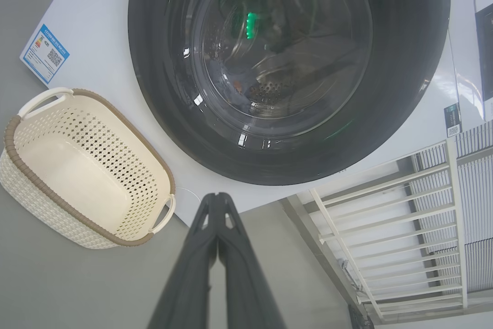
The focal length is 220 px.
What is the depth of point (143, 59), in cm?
36.6
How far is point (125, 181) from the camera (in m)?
0.529
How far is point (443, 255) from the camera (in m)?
1.134
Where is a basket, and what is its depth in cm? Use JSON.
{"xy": [84, 172], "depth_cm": 47.8}
